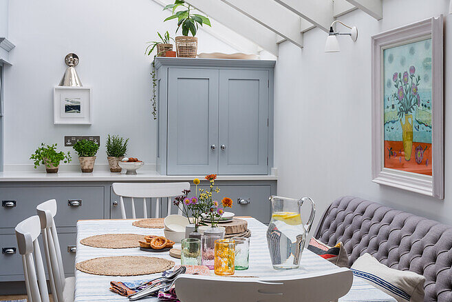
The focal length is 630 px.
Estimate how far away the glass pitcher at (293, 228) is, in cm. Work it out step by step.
Edge pixels: (293, 198), (286, 269)
Actual span ≈ 26.1 cm
Span in the image = √((293 - 286)² + (269 - 198)²) = 71 px
Distance = focal length · actual span / span in the image = 630 · 26.1 / 71 = 231.6 cm
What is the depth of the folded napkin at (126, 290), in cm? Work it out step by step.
Edge pixels: (110, 282), (137, 292)
Actual span ≈ 9.3 cm
Span in the image = √((137 - 110)² + (292 - 282)²) = 29 px
Distance = focal length · actual span / span in the image = 630 · 9.3 / 29 = 202.0 cm
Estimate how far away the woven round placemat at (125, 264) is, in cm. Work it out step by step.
Edge pixels: (75, 265), (174, 265)
Actual span ≈ 37.5 cm
Span in the image = 174 - 75 = 99 px
Distance = focal length · actual span / span in the image = 630 · 37.5 / 99 = 238.6 cm
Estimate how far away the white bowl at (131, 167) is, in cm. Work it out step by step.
Edge pixels: (119, 162), (142, 166)
Actual span ≈ 20.9 cm
Span in the image = √((142 - 119)² + (166 - 162)²) = 23 px
Distance = focal length · actual span / span in the image = 630 · 20.9 / 23 = 572.5 cm
